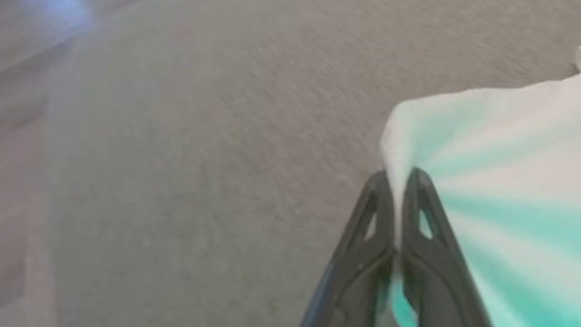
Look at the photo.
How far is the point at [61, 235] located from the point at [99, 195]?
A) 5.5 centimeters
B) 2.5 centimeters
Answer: B)
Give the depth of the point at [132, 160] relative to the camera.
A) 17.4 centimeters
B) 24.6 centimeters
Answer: B)
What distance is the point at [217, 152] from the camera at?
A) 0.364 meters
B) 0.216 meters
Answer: B)
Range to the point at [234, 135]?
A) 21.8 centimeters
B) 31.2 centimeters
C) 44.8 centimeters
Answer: A)
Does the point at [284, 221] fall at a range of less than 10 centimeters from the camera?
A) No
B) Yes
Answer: A)
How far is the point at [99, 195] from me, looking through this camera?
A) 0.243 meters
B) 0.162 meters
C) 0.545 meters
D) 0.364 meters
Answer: A)
